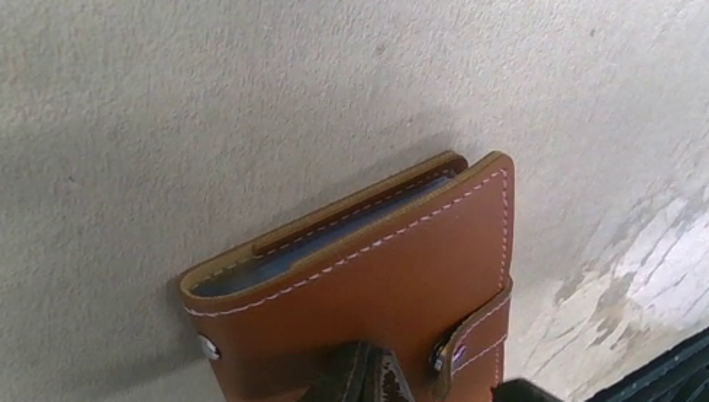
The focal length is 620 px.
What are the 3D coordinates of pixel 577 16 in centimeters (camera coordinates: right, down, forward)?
(5.5, -4.5, 15.5)

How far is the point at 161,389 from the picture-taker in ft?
0.46

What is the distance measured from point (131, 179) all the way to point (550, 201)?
5.14 inches

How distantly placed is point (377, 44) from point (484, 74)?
0.03 m

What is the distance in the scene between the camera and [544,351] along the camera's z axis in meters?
0.26

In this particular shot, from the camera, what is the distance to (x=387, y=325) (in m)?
0.14

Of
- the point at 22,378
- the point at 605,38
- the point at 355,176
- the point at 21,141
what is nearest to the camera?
the point at 21,141

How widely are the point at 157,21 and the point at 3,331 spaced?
60mm

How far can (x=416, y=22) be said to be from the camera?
12.7cm

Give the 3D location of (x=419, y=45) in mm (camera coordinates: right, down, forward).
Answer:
(14, -32, 131)

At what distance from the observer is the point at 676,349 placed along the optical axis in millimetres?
384

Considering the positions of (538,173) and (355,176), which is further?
(538,173)

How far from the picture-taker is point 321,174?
0.438ft

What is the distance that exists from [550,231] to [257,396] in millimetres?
115

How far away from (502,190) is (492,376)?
6.7 cm

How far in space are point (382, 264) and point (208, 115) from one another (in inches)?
1.86

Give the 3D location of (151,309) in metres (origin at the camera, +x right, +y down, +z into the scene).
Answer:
(-0.041, 0.022, 0.127)

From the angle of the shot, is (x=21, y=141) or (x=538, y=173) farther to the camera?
(x=538, y=173)

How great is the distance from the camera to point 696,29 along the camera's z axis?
7.49 inches

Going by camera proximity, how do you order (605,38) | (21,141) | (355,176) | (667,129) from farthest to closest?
(667,129) → (605,38) → (355,176) → (21,141)

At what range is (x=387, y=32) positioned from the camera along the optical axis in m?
0.12

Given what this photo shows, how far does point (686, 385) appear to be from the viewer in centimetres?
38.7

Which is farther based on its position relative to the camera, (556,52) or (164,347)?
(556,52)
